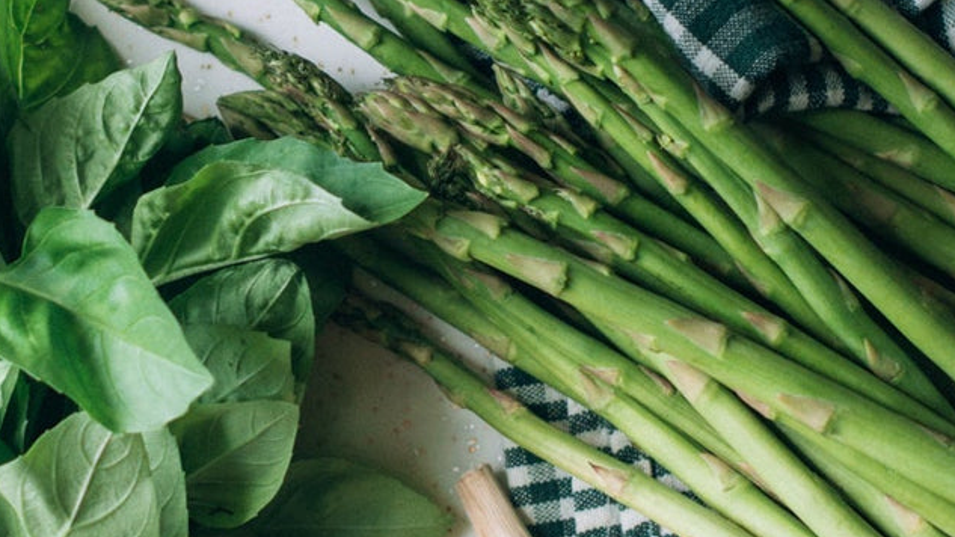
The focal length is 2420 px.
distance camera to the asparagus spear at <706, 130>	21.2 inches
distance camera to the basil leaf at <260, 204>	20.9 inches
